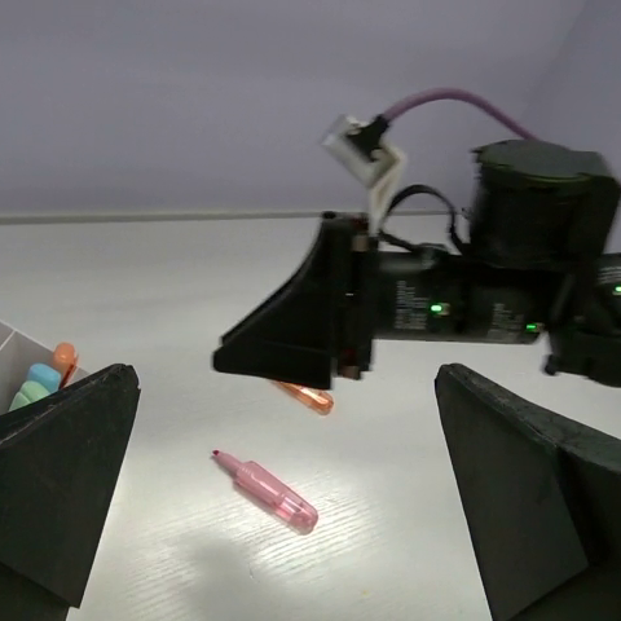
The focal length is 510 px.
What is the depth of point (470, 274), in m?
0.284
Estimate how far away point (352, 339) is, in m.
0.293
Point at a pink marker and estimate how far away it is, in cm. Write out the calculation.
Position in the image: (254, 479)
Edge pixels: (217, 450), (314, 526)
Span in pixels = √((314 - 217)² + (526 - 450)²) = 123 px
Actual span ≈ 11.4 cm
Depth = focal length · actual span / span in pixels = 510 · 11.4 / 123 = 47.3 cm
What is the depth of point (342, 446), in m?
0.535
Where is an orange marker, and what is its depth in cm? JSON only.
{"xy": [317, 400], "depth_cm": 56.0}
